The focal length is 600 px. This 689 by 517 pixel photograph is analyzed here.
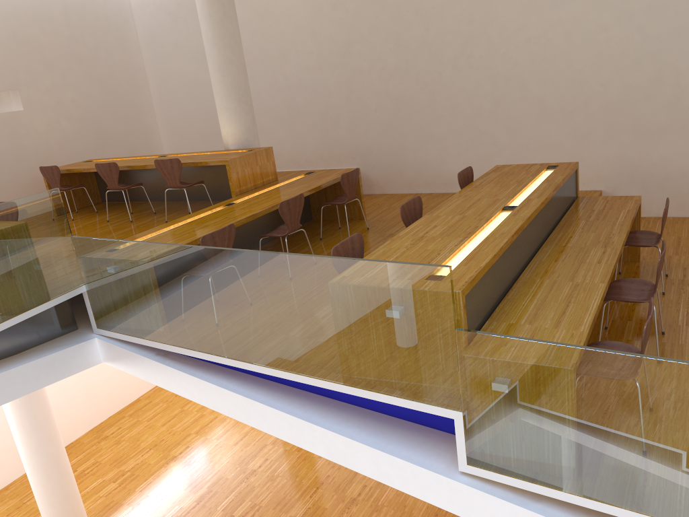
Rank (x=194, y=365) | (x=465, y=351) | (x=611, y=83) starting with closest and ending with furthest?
(x=465, y=351)
(x=194, y=365)
(x=611, y=83)

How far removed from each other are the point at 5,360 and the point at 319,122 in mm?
5245

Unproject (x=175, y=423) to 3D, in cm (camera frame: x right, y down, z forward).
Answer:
(-251, 245, 885)

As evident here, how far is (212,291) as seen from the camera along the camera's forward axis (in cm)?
380

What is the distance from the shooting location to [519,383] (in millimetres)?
2744

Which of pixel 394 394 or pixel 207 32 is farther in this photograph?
pixel 207 32

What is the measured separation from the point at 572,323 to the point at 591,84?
4310 millimetres

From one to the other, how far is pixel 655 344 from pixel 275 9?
6.45m

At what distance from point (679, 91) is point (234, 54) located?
474 centimetres

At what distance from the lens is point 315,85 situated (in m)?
8.18

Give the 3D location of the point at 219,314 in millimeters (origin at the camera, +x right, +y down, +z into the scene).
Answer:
(-802, 357, 3833)

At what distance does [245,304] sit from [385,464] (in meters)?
1.25

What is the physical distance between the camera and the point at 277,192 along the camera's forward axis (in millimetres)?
6028

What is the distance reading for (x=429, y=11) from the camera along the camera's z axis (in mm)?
7077

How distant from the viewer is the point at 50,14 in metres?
8.21

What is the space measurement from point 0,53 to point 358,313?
699 cm

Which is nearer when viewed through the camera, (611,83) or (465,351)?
(465,351)

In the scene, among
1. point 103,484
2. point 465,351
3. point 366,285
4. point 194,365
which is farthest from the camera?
point 103,484

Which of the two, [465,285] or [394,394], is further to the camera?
[394,394]

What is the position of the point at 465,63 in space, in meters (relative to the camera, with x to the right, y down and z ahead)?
(1.44, -2.31, 7.07)

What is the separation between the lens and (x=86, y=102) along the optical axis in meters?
8.74

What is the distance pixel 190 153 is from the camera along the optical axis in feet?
23.4

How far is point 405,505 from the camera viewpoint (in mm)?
6359
